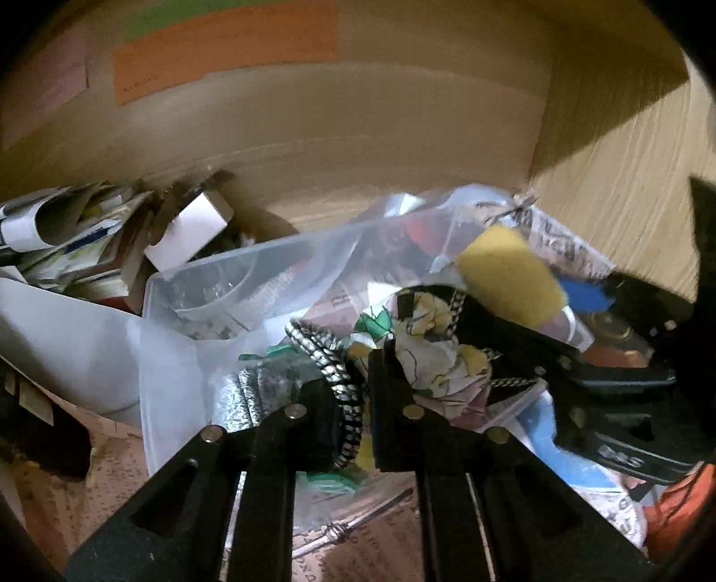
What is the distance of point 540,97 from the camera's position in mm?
251

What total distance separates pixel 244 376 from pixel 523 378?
5.27 inches

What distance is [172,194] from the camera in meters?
0.167

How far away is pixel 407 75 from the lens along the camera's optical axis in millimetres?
210

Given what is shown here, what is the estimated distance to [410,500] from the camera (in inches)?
5.00

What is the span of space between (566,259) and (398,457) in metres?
0.390

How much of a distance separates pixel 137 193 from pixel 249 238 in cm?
12.3

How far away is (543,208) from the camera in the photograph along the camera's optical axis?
1.123 feet

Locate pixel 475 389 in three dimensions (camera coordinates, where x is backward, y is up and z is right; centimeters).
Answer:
(-11.0, -4.5, 5.3)

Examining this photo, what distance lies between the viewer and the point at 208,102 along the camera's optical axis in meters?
0.169

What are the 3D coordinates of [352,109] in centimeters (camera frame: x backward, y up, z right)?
(-22.3, 17.3, -0.5)

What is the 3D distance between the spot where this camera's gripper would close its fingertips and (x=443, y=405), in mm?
47

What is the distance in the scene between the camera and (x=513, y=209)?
373 mm

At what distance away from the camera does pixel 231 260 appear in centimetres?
16.7

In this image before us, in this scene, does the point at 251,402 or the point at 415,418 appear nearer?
the point at 415,418

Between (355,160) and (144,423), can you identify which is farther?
(355,160)

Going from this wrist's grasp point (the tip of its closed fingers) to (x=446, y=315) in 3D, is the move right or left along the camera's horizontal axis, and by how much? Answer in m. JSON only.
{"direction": "right", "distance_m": 0.045}

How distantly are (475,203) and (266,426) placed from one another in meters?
0.386

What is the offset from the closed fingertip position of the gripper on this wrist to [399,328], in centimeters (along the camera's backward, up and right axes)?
(-0.1, 1.6, 2.1)

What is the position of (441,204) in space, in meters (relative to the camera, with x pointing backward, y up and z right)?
(-0.343, 0.114, 0.113)

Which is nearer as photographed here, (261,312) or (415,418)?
(415,418)

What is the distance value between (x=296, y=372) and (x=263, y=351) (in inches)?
2.97

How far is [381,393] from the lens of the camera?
9.0cm

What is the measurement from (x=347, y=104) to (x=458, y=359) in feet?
0.779

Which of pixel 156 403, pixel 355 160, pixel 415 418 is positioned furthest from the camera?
pixel 355 160

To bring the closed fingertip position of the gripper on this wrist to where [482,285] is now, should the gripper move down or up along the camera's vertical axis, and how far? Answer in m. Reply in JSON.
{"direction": "up", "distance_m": 0.037}

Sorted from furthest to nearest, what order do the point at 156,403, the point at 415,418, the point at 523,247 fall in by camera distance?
the point at 523,247, the point at 156,403, the point at 415,418
